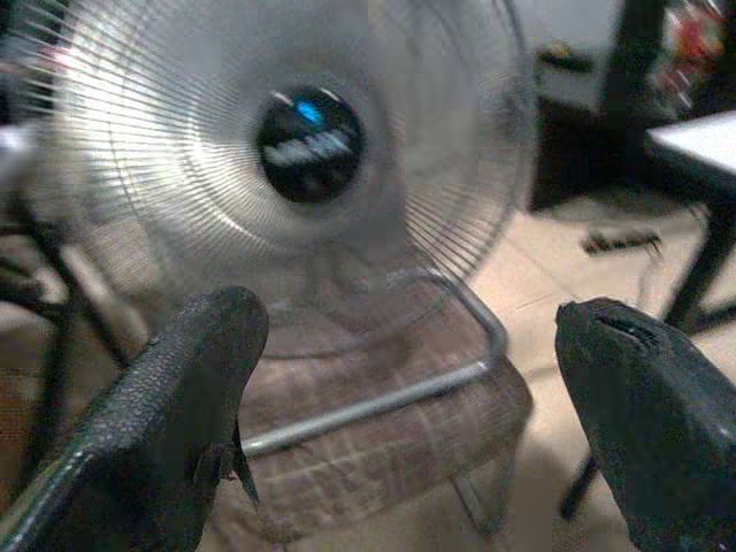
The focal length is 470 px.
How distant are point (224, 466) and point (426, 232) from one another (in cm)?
36.0

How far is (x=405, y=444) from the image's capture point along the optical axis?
0.526 metres

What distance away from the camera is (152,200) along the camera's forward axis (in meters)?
0.335

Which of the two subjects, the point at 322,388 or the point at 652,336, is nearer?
the point at 652,336

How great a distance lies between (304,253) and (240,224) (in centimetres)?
6.0

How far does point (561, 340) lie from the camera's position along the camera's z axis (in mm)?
97

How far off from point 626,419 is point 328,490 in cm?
47.4

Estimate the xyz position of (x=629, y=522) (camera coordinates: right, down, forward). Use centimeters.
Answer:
(4.3, 4.1, 7.7)

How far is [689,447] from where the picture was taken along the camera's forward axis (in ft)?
0.209

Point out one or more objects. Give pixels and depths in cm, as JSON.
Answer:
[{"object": "checked cushion", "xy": [380, 437], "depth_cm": 52.8}]

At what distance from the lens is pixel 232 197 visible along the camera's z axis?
0.353 m

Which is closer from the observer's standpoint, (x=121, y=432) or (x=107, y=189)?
(x=121, y=432)

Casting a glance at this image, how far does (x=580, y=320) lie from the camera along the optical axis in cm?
8.9

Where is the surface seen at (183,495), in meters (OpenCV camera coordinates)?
(-0.026, 0.031, 0.065)

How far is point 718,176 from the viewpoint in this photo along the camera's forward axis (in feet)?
1.206

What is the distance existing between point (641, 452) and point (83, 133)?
0.357 meters

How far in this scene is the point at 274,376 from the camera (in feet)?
1.869

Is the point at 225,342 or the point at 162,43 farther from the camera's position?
the point at 162,43
